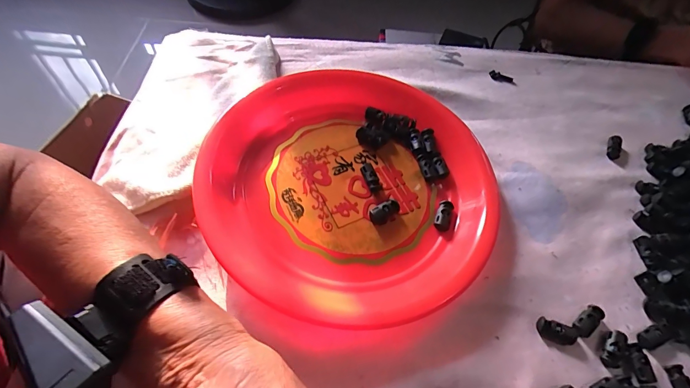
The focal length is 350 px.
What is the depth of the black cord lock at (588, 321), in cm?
28.1
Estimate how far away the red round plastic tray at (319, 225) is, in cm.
32.0
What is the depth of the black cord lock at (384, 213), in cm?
31.1
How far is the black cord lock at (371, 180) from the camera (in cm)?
32.5
